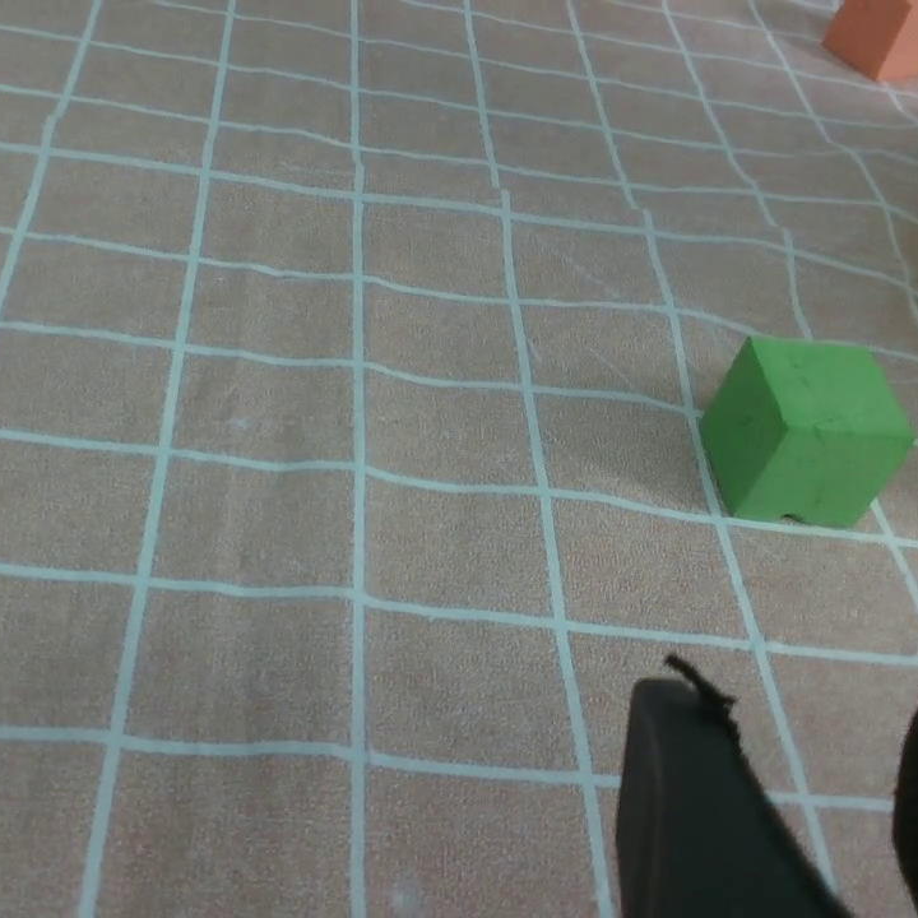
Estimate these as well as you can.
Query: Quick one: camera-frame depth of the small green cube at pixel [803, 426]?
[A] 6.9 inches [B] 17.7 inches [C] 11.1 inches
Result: [C]
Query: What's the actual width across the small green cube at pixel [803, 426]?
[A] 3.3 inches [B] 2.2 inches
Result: [B]
